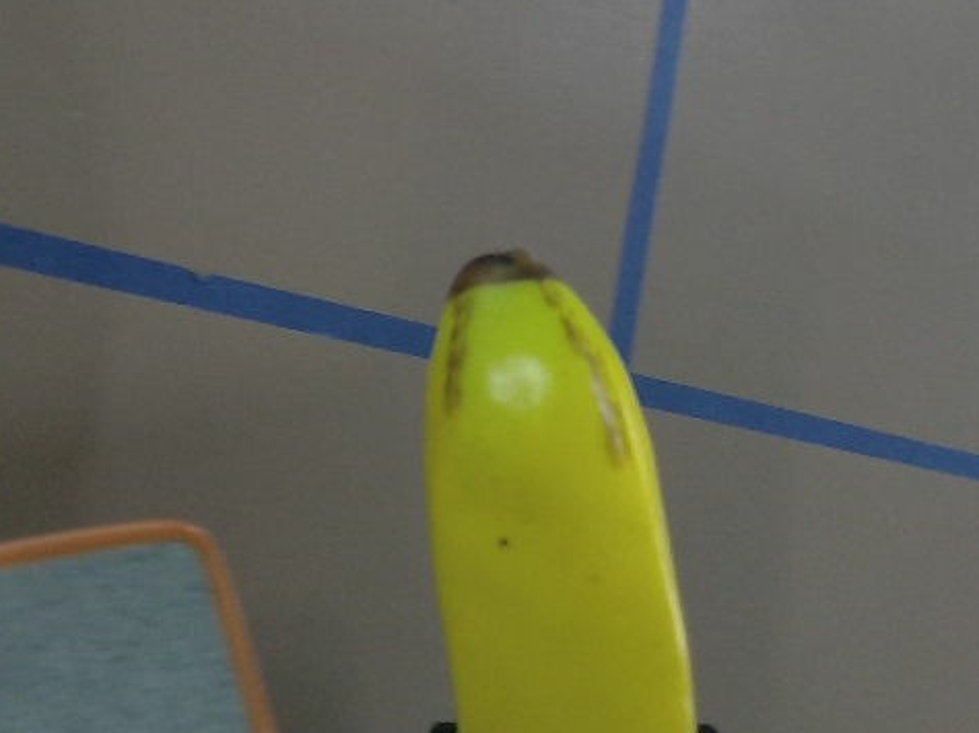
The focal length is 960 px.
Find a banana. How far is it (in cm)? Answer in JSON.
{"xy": [563, 629], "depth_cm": 12.8}
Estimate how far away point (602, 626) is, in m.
0.129
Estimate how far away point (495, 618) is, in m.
0.129
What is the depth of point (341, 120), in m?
0.276
